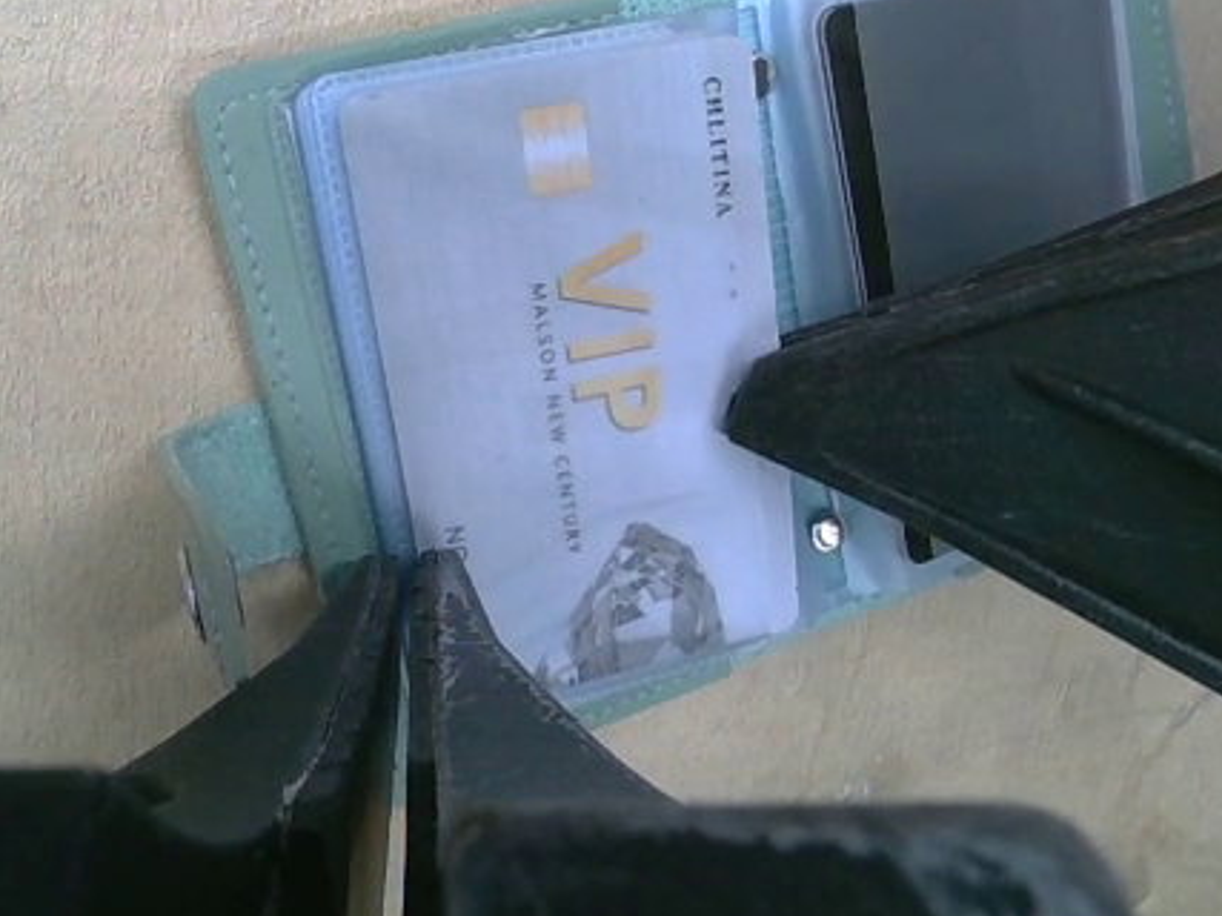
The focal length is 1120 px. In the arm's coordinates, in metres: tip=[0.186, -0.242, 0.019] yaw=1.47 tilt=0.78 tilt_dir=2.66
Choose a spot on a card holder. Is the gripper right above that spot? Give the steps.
Card holder: at (273, 482)
Spot straight below the gripper: (391, 563)
Error right in the picture ≈ -0.016 m
Error up in the picture ≈ 0.012 m
Picture right, in the arm's axes = (cos(yaw), sin(yaw)) = (cos(1.47), sin(1.47)) = (0.101, 0.995)
Picture up, in the arm's axes = (-sin(yaw), cos(yaw)) = (-0.995, 0.101)
Move = error right × picture right + error up × picture up = -0.016 × (0.101, 0.995) + 0.012 × (-0.995, 0.101) = (-0.014, -0.015) m
Goal = tip + move = (0.186, -0.242) + (-0.014, -0.015) = (0.172, -0.257) m
Distance to move = √((-0.014)² + (-0.015)²) = 0.021 m
Lined up (within 0.02 m)? 0.021 ≥ 0.02, so no
